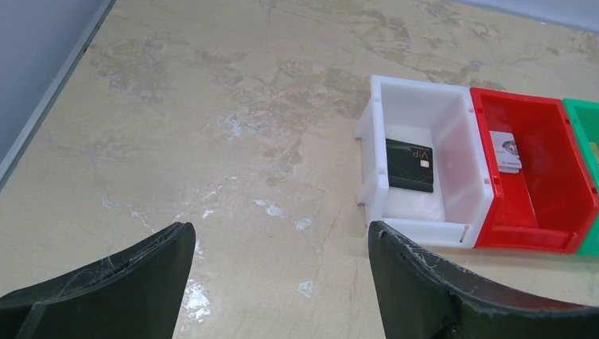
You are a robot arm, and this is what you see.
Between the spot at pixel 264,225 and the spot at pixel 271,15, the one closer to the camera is the spot at pixel 264,225.
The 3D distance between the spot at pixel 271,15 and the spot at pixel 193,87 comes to 0.18 metres.
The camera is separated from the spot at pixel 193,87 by 0.45 metres.
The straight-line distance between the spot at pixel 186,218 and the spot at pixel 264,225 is 0.08 metres.
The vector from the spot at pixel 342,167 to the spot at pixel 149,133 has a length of 0.24 metres.
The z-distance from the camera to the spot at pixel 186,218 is 0.37 metres.
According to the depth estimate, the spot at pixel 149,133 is 0.41 metres from the camera.
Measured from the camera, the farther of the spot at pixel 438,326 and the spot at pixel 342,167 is the spot at pixel 342,167.
